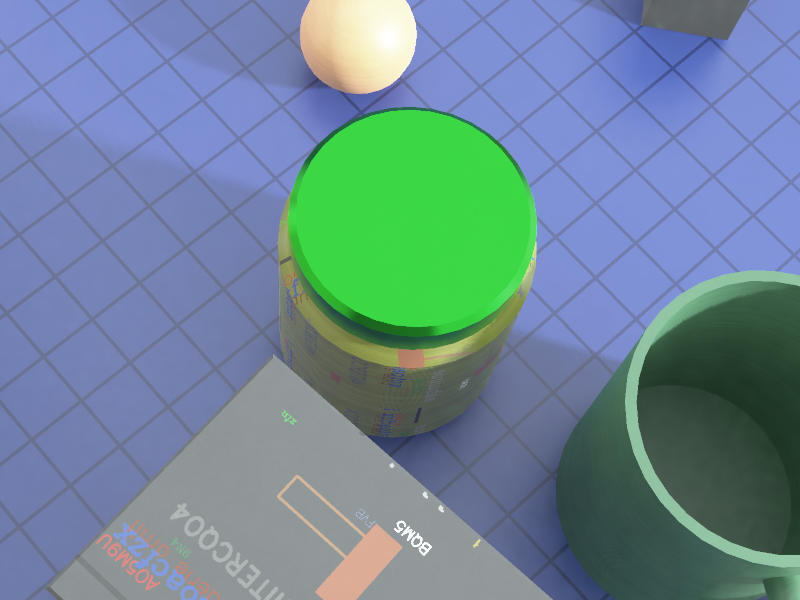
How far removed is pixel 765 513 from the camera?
0.459 meters

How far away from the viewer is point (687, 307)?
15.05 inches

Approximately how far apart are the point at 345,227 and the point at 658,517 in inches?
4.34

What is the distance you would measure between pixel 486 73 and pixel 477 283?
0.156 metres

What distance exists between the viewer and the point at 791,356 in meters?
0.419

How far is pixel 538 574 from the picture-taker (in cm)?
45.1

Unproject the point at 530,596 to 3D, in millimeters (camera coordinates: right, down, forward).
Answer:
(26, 58, 280)

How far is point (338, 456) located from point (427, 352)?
0.332ft

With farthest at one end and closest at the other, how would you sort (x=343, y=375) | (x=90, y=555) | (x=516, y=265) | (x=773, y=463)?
(x=773, y=463)
(x=343, y=375)
(x=516, y=265)
(x=90, y=555)

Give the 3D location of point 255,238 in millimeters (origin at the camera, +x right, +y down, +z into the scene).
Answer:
(-49, -21, 483)

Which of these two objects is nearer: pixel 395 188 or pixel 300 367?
pixel 395 188

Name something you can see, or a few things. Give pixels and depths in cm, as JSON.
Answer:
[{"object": "ball", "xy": [358, 42], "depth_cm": 47.0}]

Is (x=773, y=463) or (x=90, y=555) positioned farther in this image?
(x=773, y=463)

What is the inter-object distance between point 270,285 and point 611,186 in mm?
124

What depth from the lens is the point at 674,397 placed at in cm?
47.0

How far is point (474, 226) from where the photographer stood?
38.0cm

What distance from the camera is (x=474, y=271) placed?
1.231 ft

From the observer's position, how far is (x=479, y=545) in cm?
28.3
